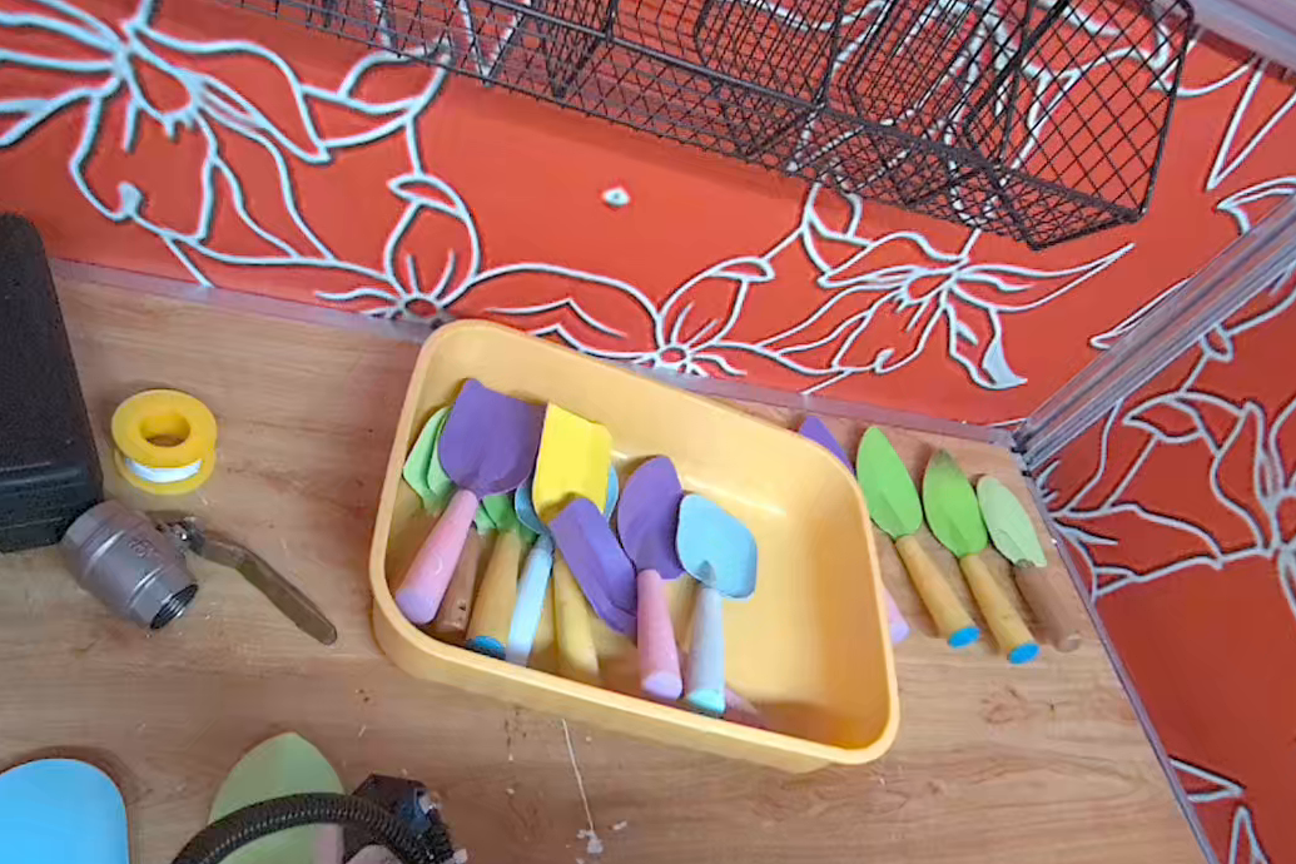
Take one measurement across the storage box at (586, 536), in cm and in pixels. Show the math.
True span ≈ 35.6 cm
Edge pixels: (386, 481), (884, 618)
Span in the image = √((884 − 386)² + (618 − 481)²) = 517 px
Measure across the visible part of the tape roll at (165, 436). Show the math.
True span ≈ 6.2 cm
Edge pixels: (164, 390), (164, 493)
Span in the image = 493 − 390 = 103 px
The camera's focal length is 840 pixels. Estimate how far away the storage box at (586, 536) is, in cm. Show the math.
Distance = focal length × true span / span in the image = 840 × 35.6 / 517 = 57.8 cm
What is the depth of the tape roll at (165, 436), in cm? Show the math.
Distance = focal length × true span / span in the image = 840 × 6.2 / 103 = 50.6 cm
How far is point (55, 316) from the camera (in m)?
0.479
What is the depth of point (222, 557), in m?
0.502
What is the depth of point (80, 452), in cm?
43.9
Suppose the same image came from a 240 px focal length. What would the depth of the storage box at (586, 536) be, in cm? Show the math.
Distance = focal length × true span / span in the image = 240 × 35.6 / 517 = 16.5 cm
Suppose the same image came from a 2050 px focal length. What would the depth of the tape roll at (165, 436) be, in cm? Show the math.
Distance = focal length × true span / span in the image = 2050 × 6.2 / 103 = 123.4 cm
